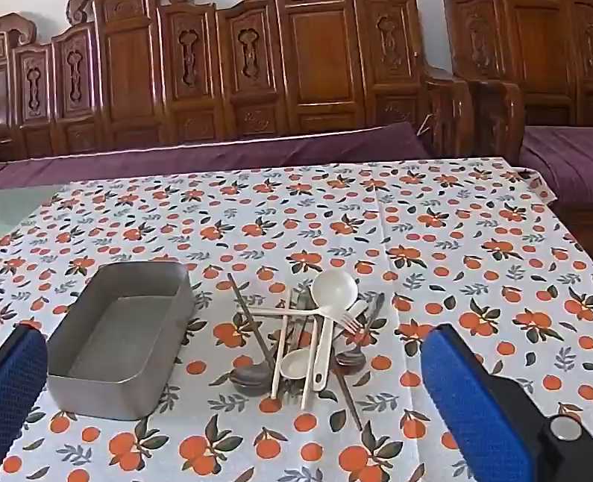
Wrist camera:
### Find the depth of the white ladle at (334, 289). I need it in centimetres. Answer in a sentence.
Along the camera's viewing axis, the white ladle at (334, 289) is 54.3 centimetres out.

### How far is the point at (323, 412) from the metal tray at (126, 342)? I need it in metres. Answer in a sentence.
Going straight from the point at (323, 412) to the metal tray at (126, 342) covers 0.245 metres.

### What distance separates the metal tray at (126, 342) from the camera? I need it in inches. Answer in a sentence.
From the lens, the metal tray at (126, 342) is about 19.7 inches away.

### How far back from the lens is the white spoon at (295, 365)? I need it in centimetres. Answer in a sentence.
Measured from the camera, the white spoon at (295, 365) is 45.2 centimetres away.

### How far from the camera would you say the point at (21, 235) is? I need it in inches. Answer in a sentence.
The distance from the camera to the point at (21, 235) is 30.5 inches.

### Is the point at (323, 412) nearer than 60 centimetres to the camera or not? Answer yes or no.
yes

